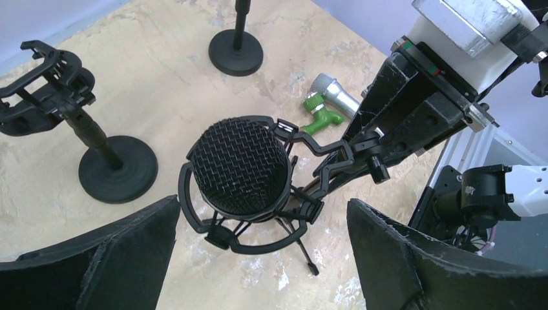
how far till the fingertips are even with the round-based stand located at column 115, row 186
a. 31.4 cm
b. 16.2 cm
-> b. 16.2 cm
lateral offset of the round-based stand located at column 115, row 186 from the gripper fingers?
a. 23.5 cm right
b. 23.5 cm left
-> b. 23.5 cm left
